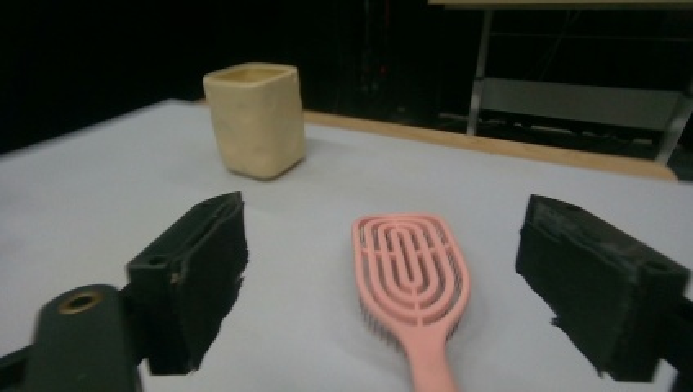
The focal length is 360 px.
1. What depth would a depth sensor at the camera report for the brush at (411, 267)? Report lengths in mm. No need to be exact. Digits only.
239
2. Can you tell whether the cup at (250, 89) is broader than 60 millimetres? True or false?
True.
